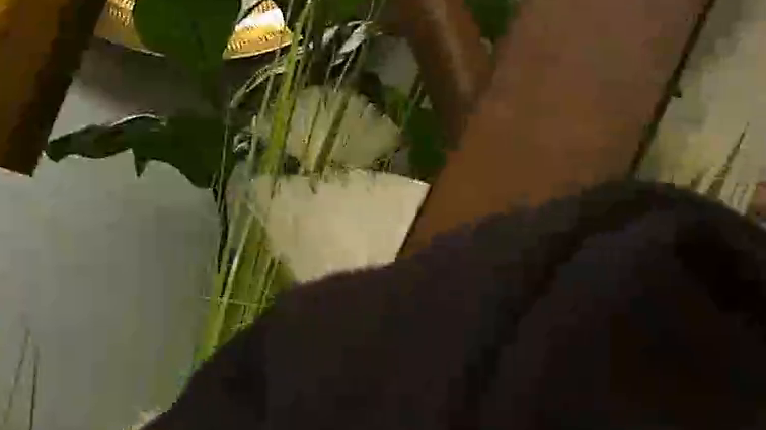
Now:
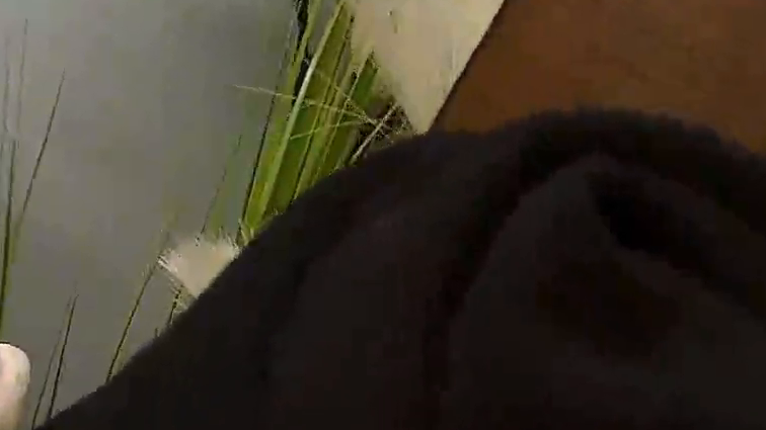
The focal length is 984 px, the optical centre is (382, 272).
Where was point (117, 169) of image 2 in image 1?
[59, 360]
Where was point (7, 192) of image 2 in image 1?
out of view
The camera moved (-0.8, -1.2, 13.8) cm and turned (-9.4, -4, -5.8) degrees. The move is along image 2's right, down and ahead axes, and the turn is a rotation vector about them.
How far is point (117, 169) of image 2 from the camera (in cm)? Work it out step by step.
In image 1: (59, 360)
Lens distortion: small
Without the rotation = (59, 360) rotated by (9.4, 4, 5.8) degrees = (134, 169)
Shift in x = 134 - 117 = 17 px
Pixels from centre = 134 - 382 = -248 px
Depth = (focal length * move right - pixels from centre * move ahead) / shift = (984 * (-0.8) - (-248) * 13.8) / 17 = (-787.2 - (-3422.4)) / 17 = 2635.2 / 17 = 155.0 cm
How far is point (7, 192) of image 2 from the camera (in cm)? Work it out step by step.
In image 1: out of view, so can't triangulate
Depth by eye: about 149.1 cm
